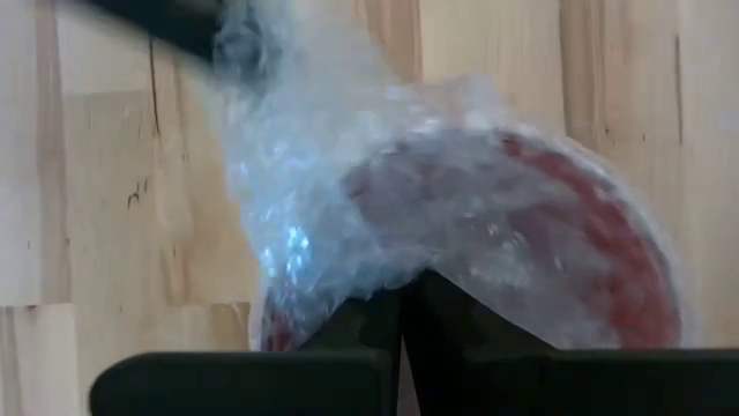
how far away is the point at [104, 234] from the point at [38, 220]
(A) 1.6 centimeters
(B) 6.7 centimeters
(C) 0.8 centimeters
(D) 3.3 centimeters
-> D
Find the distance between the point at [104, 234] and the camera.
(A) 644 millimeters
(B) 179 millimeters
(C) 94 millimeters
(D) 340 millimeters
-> B
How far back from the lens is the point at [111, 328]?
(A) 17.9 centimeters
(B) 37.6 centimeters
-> A
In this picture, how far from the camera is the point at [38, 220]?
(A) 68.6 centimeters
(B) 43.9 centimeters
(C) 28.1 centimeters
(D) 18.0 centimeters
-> D
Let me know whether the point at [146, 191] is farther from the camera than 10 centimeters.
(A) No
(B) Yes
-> B
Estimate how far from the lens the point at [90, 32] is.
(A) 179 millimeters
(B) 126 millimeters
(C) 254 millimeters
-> A
